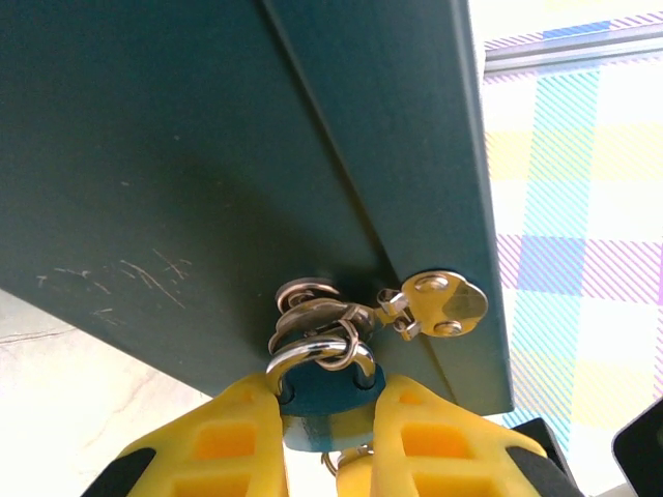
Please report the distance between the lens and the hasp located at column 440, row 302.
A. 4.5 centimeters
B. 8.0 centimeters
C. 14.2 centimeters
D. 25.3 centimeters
B
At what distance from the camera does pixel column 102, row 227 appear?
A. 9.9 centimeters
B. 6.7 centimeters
B
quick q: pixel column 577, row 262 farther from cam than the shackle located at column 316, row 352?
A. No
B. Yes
B
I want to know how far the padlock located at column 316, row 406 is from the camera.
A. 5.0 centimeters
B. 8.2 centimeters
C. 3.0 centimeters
B
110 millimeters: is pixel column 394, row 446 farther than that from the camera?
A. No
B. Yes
A
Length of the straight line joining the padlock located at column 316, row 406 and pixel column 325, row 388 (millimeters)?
4 millimeters
